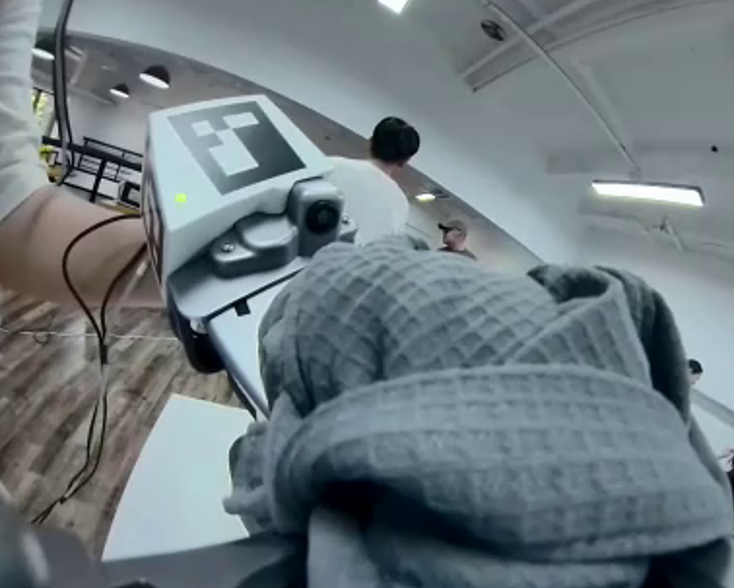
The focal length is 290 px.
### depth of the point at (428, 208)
720 centimeters.

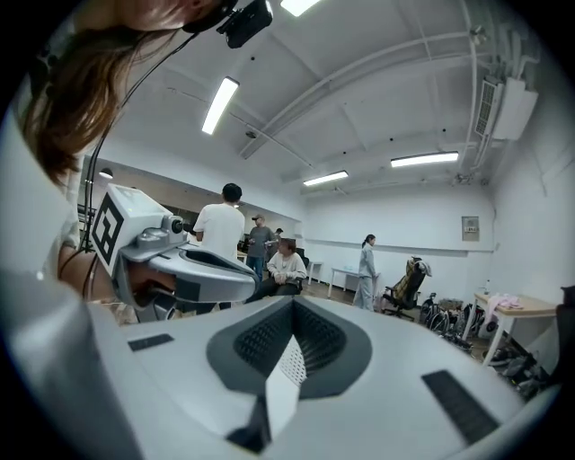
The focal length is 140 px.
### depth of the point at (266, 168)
423 centimeters.

